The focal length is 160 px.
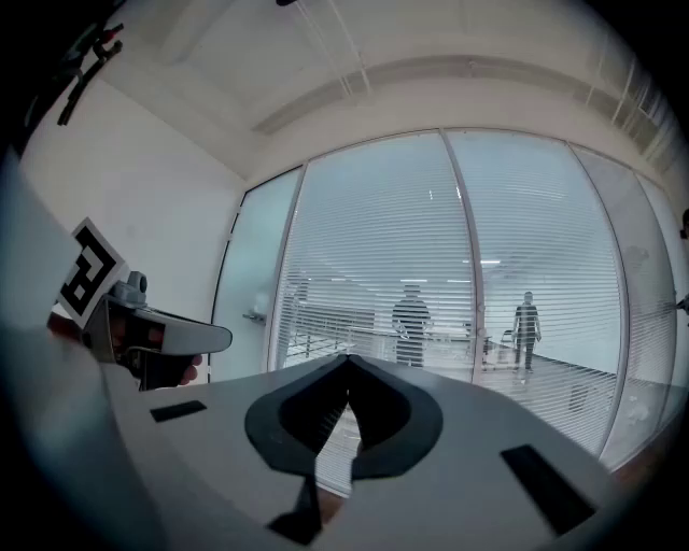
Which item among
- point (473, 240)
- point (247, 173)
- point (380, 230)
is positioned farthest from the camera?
point (247, 173)

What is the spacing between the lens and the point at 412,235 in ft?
2.334

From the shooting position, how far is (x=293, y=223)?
1029mm

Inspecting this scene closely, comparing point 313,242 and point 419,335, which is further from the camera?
point 313,242

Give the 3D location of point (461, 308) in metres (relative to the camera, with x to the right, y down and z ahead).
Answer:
(0.459, 0.140, 0.561)

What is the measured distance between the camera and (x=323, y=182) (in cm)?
102.5

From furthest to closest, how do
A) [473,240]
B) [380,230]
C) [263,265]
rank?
[263,265]
[380,230]
[473,240]

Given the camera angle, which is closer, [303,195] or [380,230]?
[380,230]

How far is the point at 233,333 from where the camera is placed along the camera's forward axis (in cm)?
104.5

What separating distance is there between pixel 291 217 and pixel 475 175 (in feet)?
3.707

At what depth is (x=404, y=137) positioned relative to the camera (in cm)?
87.7

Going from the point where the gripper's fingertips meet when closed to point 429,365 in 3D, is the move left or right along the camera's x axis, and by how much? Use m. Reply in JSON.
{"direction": "right", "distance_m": 0.336}

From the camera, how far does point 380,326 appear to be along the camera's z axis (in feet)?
2.198

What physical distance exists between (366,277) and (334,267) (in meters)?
0.180

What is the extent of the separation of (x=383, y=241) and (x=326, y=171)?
2.348ft

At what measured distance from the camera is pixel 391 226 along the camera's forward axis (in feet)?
2.499

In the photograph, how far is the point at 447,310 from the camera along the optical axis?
1.915 ft

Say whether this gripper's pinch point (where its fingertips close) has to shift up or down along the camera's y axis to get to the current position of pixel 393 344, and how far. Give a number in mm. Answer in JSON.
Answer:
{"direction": "down", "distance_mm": 246}

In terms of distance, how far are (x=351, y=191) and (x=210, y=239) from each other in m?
1.380

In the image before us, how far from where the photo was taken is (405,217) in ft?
2.443

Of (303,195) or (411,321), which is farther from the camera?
(303,195)

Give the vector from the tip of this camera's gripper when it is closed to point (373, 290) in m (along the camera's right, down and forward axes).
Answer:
(0.129, 0.023, 0.617)

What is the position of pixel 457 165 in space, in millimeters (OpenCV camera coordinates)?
(612, -597, 695)

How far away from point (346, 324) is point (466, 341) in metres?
0.514

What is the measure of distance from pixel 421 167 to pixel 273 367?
142.2 centimetres

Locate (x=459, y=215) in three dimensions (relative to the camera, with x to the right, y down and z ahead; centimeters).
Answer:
(52.5, -26.7, 64.3)

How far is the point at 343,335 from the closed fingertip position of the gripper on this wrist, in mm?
657
